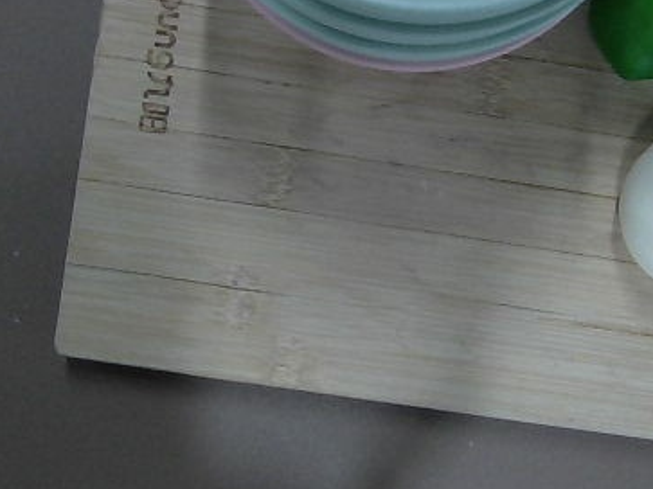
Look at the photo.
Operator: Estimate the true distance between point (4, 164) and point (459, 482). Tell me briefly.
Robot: About 20.9 centimetres.
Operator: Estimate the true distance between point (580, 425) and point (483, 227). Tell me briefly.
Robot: About 8.2 centimetres.
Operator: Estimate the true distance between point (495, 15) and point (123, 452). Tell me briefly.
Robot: About 21.7 centimetres.
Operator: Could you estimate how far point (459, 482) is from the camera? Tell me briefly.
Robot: About 31.8 centimetres.
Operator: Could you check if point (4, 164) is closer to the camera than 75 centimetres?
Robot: Yes
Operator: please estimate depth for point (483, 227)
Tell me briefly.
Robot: 30.1 centimetres or so.
